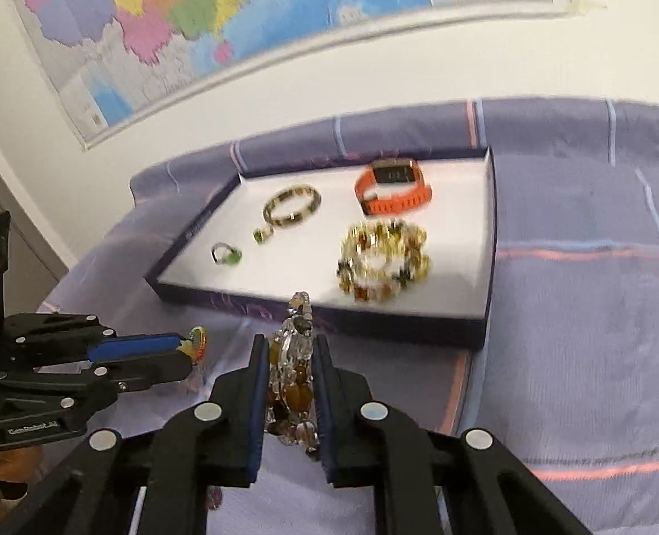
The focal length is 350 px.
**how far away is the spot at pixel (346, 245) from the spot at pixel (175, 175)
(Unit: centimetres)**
42.7

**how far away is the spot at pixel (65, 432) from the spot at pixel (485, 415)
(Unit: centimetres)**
20.6

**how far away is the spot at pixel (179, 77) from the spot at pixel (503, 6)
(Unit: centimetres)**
45.8

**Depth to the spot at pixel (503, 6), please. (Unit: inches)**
9.5

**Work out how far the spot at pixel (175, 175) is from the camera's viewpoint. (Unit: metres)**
0.560

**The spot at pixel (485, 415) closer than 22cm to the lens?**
Yes.

